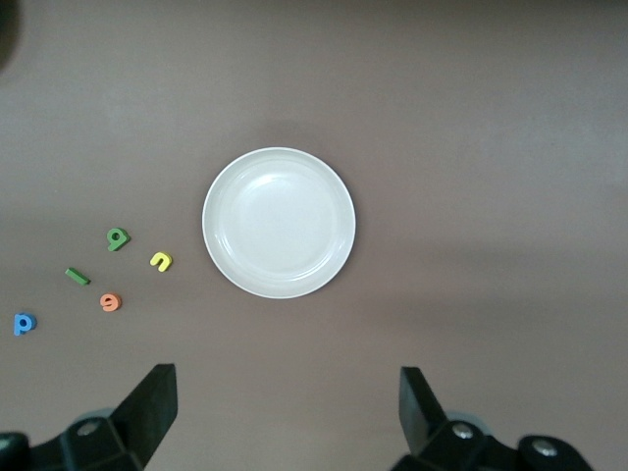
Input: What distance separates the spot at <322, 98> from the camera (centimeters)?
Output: roughly 48.5 cm
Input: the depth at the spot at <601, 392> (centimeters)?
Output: roughly 54.3 cm
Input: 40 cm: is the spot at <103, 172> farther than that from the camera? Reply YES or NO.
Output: YES
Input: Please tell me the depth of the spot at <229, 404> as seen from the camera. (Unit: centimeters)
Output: roughly 56.5 cm
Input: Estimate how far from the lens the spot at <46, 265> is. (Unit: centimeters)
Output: roughly 53.6 cm
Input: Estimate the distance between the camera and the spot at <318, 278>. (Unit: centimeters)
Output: roughly 51.2 cm
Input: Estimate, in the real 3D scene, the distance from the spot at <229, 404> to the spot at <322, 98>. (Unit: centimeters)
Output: roughly 45.7 cm
